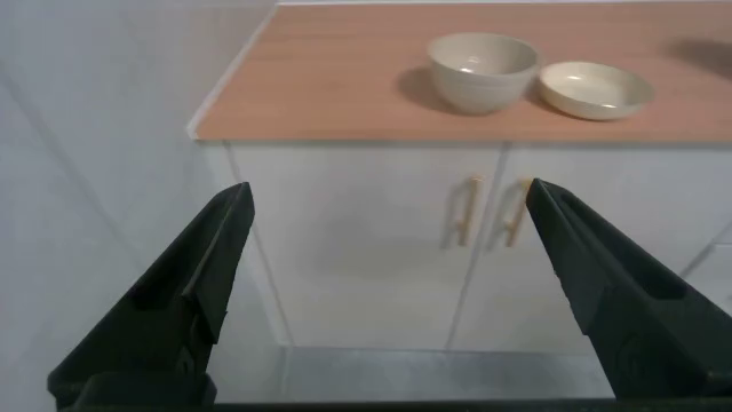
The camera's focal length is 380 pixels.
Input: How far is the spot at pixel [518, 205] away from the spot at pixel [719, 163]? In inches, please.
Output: roughly 9.3 in
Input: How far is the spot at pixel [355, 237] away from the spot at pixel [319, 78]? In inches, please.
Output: roughly 9.4 in
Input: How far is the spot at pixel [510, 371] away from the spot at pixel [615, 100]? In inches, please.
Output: roughly 26.8 in
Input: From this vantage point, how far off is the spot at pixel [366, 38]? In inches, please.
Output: roughly 26.8 in
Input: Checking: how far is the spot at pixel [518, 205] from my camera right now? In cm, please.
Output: roughly 50.8 cm
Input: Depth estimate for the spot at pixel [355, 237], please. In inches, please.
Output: roughly 22.0 in
